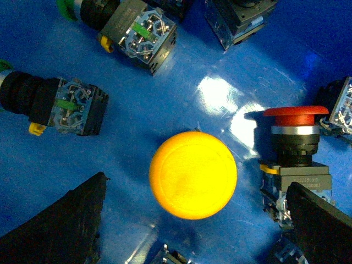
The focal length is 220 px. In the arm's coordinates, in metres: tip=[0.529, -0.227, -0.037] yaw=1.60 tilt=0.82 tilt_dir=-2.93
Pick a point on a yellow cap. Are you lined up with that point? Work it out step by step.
Yellow cap: at (192, 174)
Spot straight below the gripper: (194, 181)
Gap right in the picture ≈ 0.000 m
Gap up in the picture ≈ 0.002 m
Picture right, in the arm's axes = (cos(yaw), sin(yaw)) = (cos(1.60), sin(1.60)) = (-0.029, 1.000)
Picture up, in the arm's axes = (-sin(yaw), cos(yaw)) = (-1.000, -0.029)
Move = gap right × picture right + gap up × picture up = 0.000 × (-0.029, 1.000) + 0.002 × (-1.000, -0.029) = (-0.002, 0.000) m
Target = tip + move = (0.529, -0.227) + (-0.002, 0.000) = (0.527, -0.227) m
Distance to move = √((-0.002)² + 0.000²) = 0.002 m
Lined up (within 0.02 m)? 0.002 < 0.02, so yes
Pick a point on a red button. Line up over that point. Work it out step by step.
Red button: at (295, 117)
Spot straight below the gripper: (194, 181)
Gap right in the picture ≈ 0.058 m
Gap up in the picture ≈ 0.039 m
Picture right, in the arm's axes = (cos(yaw), sin(yaw)) = (cos(1.60), sin(1.60)) = (-0.029, 1.000)
Picture up, in the arm's axes = (-sin(yaw), cos(yaw)) = (-1.000, -0.029)
Move = gap right × picture right + gap up × picture up = 0.058 × (-0.029, 1.000) + 0.039 × (-1.000, -0.029) = (-0.041, 0.057) m
Target = tip + move = (0.529, -0.227) + (-0.041, 0.057) = (0.488, -0.170) m
Distance to move = √((-0.041)² + 0.057²) = 0.070 m
Lined up to begin with (within 0.02 m)? 0.070 ≥ 0.02, so no
